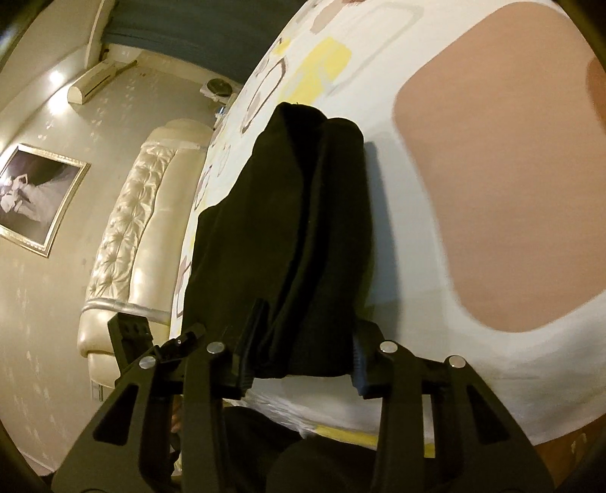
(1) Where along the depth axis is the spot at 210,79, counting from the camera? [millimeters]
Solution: It's about 2227mm away.
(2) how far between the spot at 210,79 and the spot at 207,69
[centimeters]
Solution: Around 24.0cm.
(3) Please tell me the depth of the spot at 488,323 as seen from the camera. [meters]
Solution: 0.067m.
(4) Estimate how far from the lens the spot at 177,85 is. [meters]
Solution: The depth is 2.189m.
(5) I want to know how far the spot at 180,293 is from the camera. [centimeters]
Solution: Around 88.0cm.
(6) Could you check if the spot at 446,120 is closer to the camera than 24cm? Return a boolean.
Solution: True
